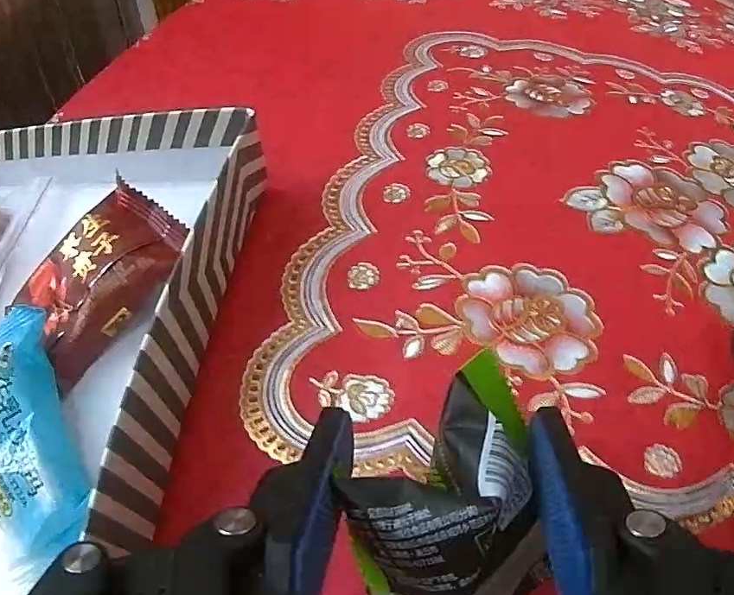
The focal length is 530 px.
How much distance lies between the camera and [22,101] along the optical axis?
0.458 metres

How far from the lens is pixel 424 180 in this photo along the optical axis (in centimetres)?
21.8

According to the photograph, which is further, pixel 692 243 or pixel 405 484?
pixel 692 243

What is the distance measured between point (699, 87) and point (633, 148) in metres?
0.104

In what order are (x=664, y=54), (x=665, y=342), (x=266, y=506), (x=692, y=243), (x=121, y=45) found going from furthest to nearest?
(x=121, y=45) → (x=664, y=54) → (x=692, y=243) → (x=665, y=342) → (x=266, y=506)

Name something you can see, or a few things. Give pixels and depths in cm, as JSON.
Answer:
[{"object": "striped box", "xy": [176, 325], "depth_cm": 14.9}, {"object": "red tabletop", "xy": [617, 110], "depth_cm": 24.6}]

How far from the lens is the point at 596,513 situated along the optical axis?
0.078 metres

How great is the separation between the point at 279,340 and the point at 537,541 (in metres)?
0.105

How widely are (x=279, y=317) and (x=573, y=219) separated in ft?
0.392

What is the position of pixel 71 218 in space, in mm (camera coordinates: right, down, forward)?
(-138, -35, 218)

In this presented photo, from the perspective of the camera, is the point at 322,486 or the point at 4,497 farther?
the point at 4,497

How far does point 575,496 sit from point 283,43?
31.6 cm

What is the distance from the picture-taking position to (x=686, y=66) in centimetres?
28.0

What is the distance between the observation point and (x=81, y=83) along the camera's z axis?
1.746ft

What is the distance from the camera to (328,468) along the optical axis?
9.9 centimetres

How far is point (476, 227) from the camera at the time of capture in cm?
19.9

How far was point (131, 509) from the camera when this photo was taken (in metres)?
0.123

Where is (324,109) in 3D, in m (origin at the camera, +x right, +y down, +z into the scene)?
(-0.023, -0.095, 0.257)
